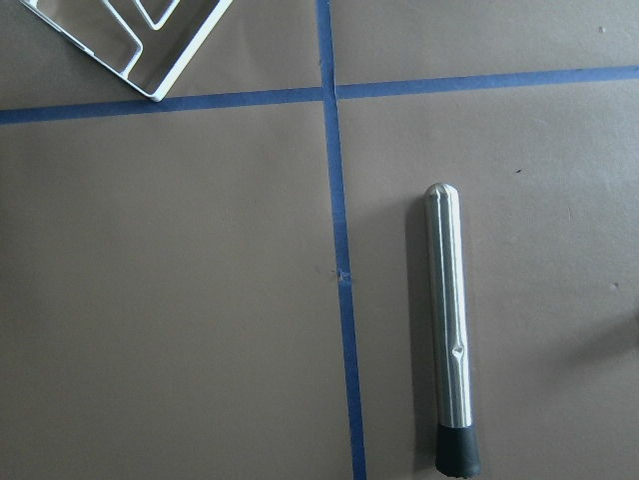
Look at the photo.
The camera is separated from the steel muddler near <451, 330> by 33.1 cm.
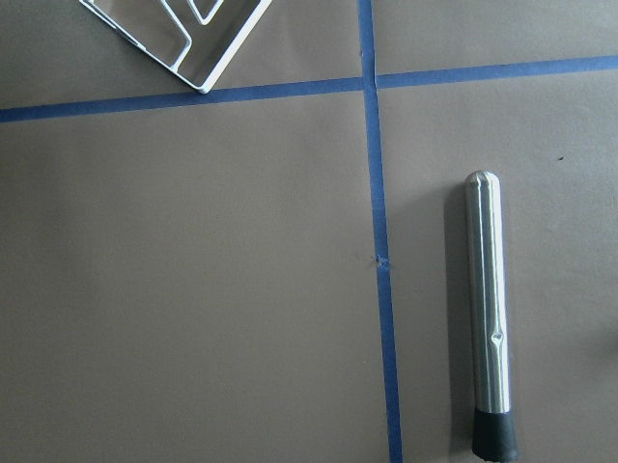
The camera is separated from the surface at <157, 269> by 34.5 cm.
